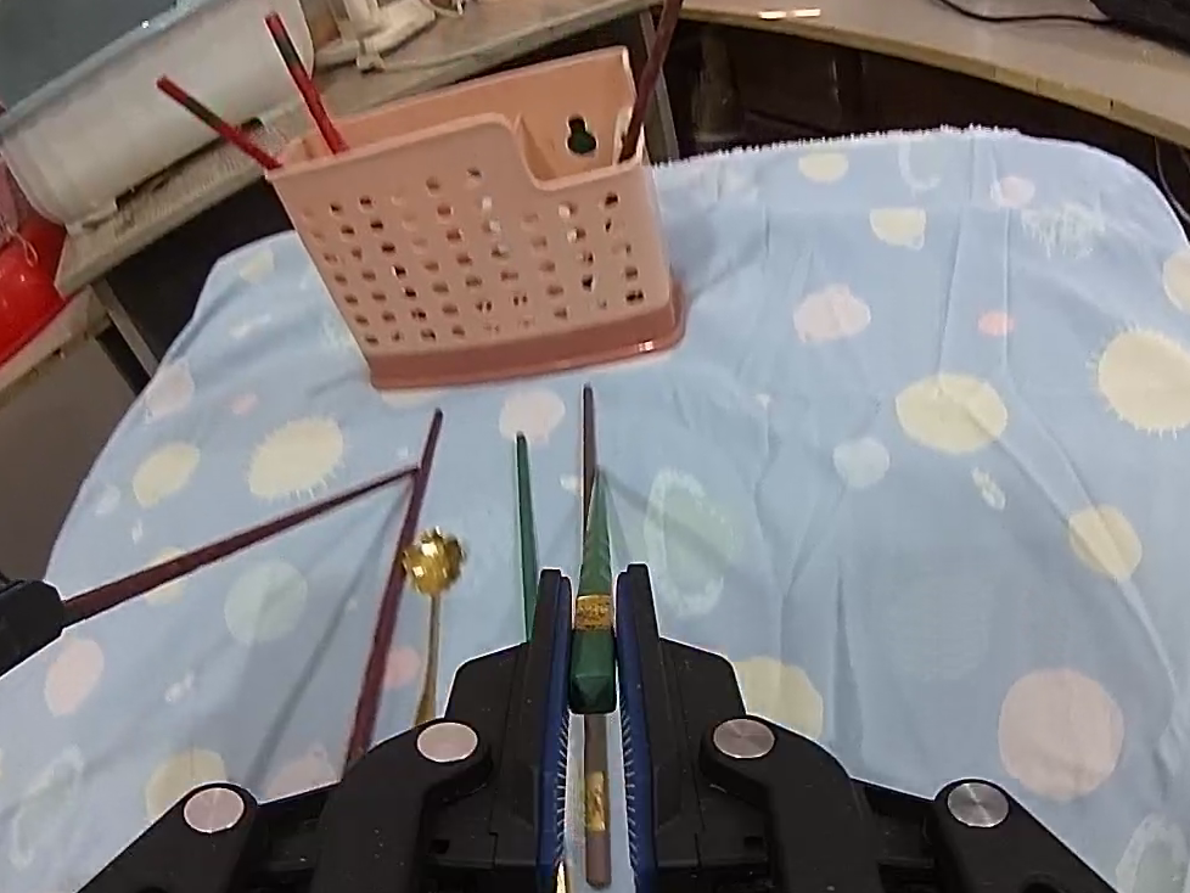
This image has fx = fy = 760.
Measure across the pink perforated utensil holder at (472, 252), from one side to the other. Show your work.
True size ≈ 16.0 cm
Opposite edges: (442, 92), (507, 379)
Size in pixels = √((507 − 442)² + (379 − 92)²) = 294 px
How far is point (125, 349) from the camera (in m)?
0.740
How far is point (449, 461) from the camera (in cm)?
37.2
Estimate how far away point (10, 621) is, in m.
0.156
